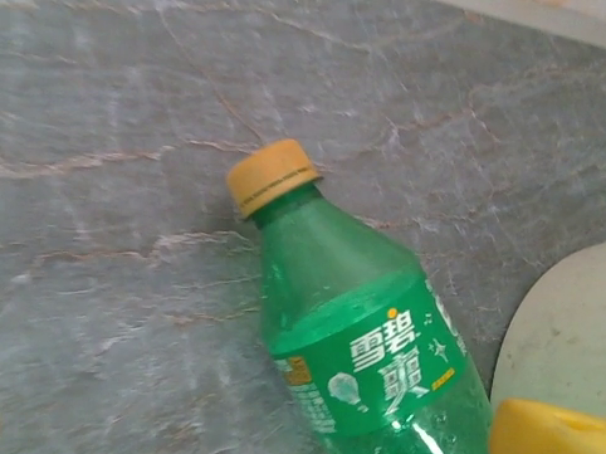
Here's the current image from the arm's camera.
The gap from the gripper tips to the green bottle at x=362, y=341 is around 2.4 in.
